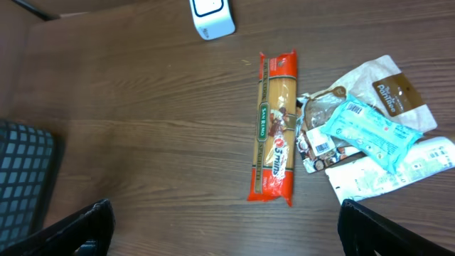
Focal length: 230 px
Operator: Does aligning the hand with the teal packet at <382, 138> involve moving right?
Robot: Yes
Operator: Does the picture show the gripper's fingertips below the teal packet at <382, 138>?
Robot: Yes
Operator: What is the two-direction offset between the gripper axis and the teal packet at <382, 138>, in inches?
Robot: 10.0 in to the right; 3.9 in down
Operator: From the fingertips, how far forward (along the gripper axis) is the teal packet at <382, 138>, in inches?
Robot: 10.2 in
